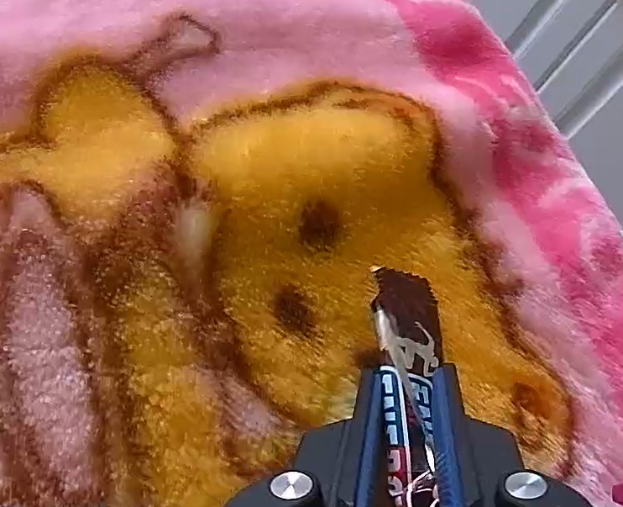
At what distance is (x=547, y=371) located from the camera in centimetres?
14.7

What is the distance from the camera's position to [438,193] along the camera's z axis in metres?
0.168

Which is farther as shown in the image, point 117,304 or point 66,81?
point 66,81

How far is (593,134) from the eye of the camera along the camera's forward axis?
0.673 m

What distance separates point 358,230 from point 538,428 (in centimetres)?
7.9

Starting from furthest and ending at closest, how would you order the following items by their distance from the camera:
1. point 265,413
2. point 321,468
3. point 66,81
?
point 66,81 → point 265,413 → point 321,468

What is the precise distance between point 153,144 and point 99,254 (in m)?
0.037

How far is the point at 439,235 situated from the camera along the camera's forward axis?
0.160 metres

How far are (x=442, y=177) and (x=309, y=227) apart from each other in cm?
5.6

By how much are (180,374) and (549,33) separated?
0.782m

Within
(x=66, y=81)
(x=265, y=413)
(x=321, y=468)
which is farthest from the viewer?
(x=66, y=81)

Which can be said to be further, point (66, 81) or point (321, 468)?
point (66, 81)

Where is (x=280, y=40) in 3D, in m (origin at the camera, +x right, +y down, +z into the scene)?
(-0.014, -0.079, 0.182)

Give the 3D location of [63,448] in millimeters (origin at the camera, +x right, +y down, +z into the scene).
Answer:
(-54, 40, 96)

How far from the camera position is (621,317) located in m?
0.169

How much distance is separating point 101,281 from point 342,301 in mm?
63

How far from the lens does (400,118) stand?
0.555 ft

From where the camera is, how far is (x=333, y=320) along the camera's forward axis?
13.3 centimetres

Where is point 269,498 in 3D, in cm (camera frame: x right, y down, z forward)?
(-0.8, 3.9, 7.7)

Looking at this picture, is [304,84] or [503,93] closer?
[304,84]

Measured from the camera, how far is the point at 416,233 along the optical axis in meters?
0.157

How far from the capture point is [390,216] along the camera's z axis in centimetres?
15.6
